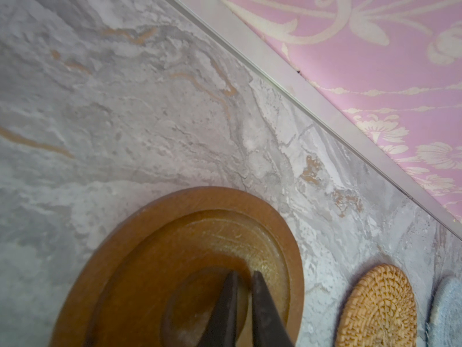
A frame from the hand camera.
### How far ahead of the fingertips is the rattan coaster near (x=378, y=316), measured along the gripper's pointing direction?
A: 14 mm
B: 8 mm
C: 50 mm
D: 27 mm
D: 27 mm

### Along the gripper's pointing direction, how far is the fingertip plane from the blue-grey coaster near (x=450, y=324)?
A: 119 mm
B: 80 mm
C: 177 mm
D: 54 mm
D: 54 mm

### In the wrist-mounted camera's picture, how far above or below the tool's aim does the blue-grey coaster near (x=450, y=324) appear?
A: up: 146 mm
B: down: 146 mm
B: down: 146 mm

### Is the gripper currently to the right of the blue-grey coaster near (x=450, y=324), so that it must move left?
A: No
B: Yes
A: No

### How far laterally do the gripper fingers have to travel to be aligned with the rattan coaster near (x=378, y=316)?
A: right: 107 mm
B: left: 107 mm
A: right: 107 mm

